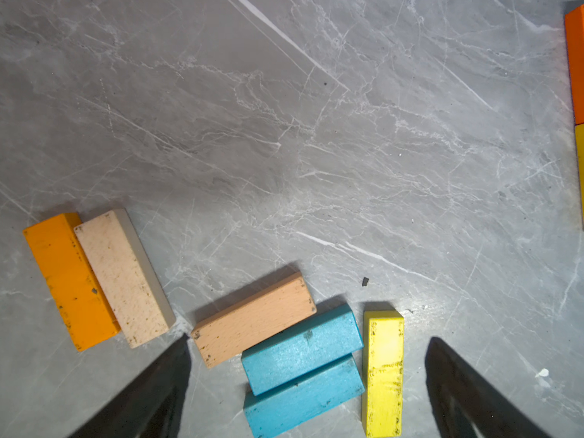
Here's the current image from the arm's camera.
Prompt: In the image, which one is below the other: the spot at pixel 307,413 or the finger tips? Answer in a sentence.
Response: The spot at pixel 307,413 appears below the finger tips in the image.

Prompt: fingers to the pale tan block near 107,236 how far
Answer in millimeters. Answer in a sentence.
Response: From the fingertips, the distance to the pale tan block near 107,236 comes to 166 millimeters.

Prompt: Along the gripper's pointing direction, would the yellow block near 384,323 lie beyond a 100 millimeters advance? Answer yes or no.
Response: no

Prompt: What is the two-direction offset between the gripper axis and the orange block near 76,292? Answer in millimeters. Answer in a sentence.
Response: The alignment correction needed for the orange block near 76,292 in the gripper's frame is 160 millimeters to the left and 42 millimeters down.

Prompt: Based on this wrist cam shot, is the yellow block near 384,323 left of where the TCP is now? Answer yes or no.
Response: no

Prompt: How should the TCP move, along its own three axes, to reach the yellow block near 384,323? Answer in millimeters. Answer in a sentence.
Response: The TCP reaches the yellow block near 384,323 after a tool-frame translation of 58 millimeters to the right, 80 millimeters down and 80 millimeters forward.

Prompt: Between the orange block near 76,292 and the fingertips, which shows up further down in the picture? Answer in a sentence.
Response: The fingertips are further down in the picture.

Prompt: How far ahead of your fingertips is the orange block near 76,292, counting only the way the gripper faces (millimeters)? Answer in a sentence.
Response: The axial distance from the jaws to the orange block near 76,292 is 72 millimeters.

